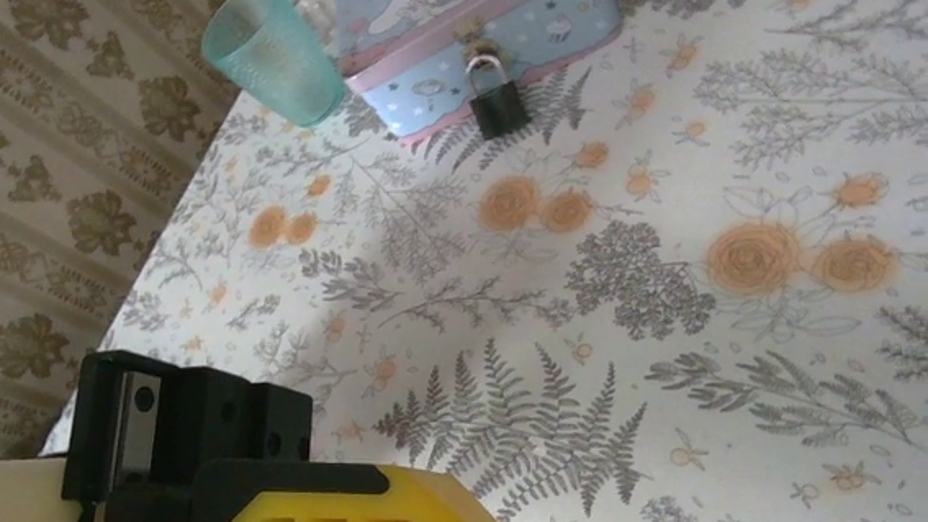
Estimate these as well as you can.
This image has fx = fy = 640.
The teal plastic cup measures 0.069 m across.
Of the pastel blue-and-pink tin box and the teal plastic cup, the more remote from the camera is the teal plastic cup.
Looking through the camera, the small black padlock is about 0.411 m away.
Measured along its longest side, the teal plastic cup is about 0.116 m.
